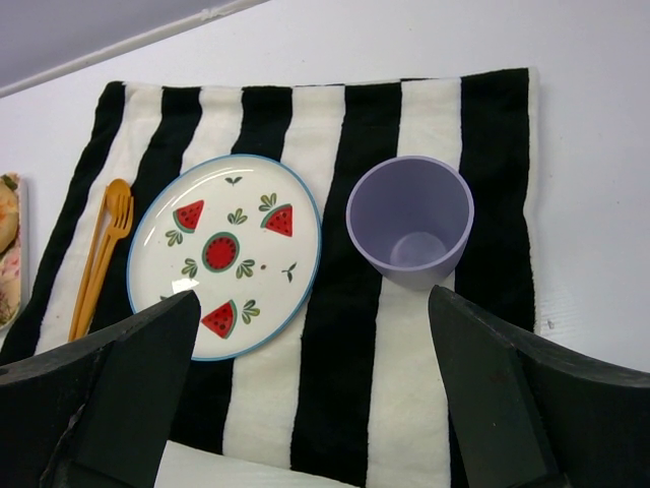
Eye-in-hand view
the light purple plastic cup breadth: 3.1 inches
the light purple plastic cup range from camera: 12.8 inches
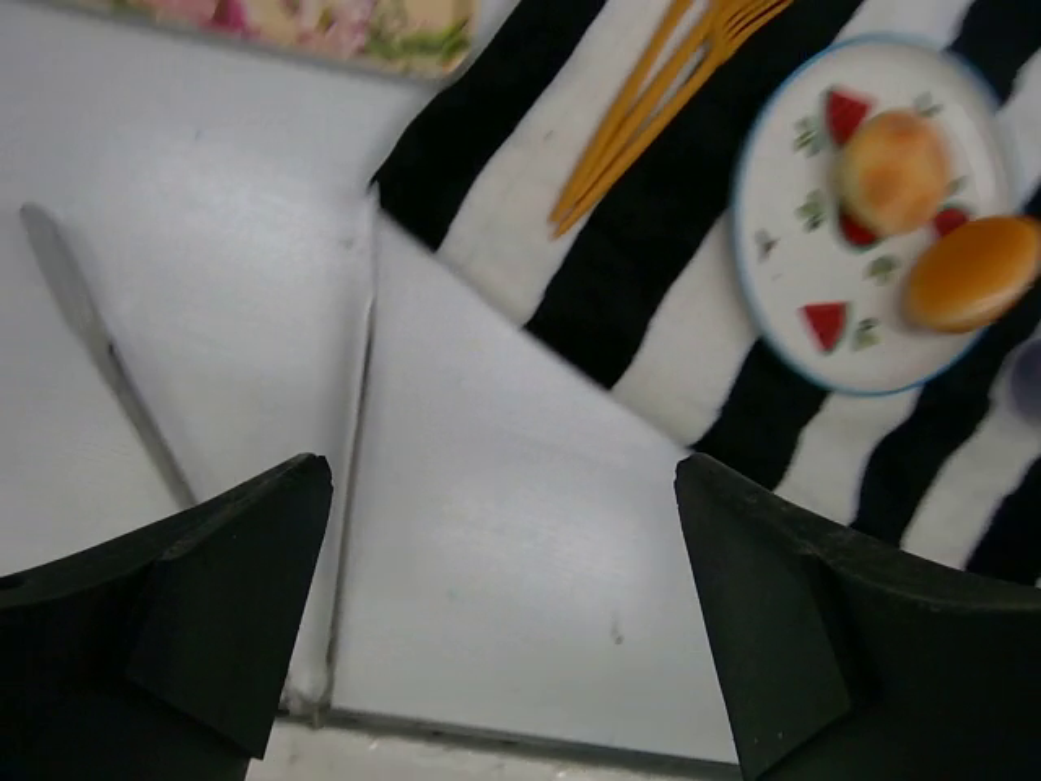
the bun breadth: 2.6 inches
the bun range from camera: 13.4 inches
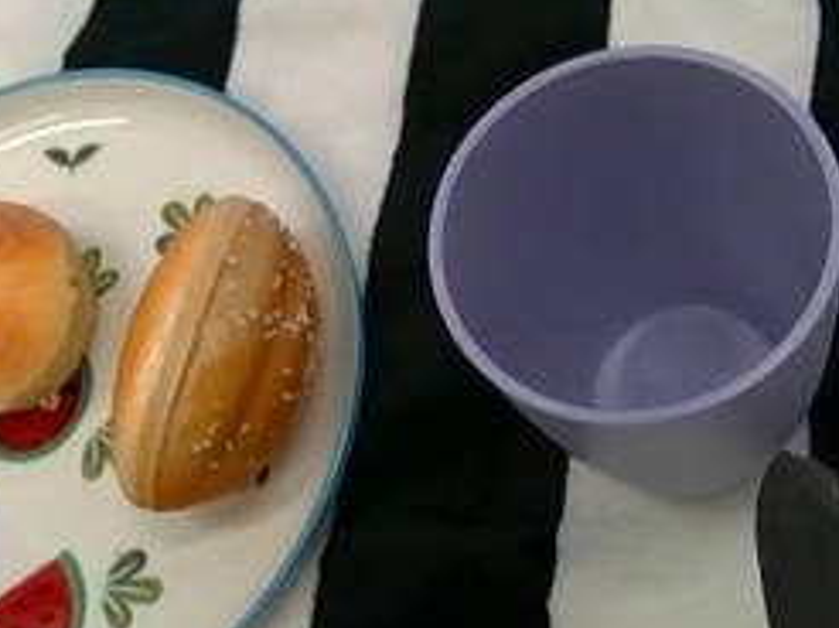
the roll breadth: 1.8 inches
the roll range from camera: 12.8 inches
